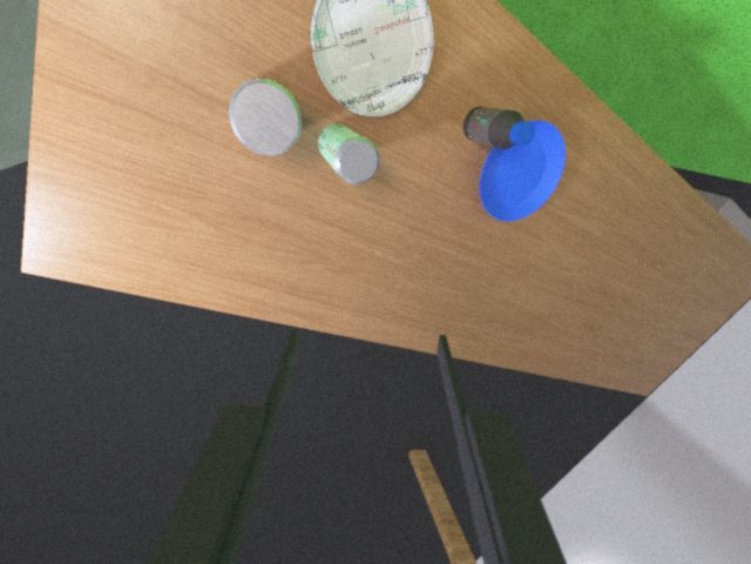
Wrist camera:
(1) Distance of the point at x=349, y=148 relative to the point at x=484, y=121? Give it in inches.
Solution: 9in
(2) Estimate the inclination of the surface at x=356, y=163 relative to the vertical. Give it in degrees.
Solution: 90 degrees
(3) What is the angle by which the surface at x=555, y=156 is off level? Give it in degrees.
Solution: 33 degrees
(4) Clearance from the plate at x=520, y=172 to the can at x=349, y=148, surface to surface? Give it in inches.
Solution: 9in
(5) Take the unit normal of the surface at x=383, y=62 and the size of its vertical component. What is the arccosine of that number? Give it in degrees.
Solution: 0 degrees
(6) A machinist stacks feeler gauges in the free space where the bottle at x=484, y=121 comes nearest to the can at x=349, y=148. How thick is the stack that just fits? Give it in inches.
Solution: 7in
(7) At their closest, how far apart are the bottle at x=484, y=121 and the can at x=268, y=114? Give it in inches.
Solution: 10in
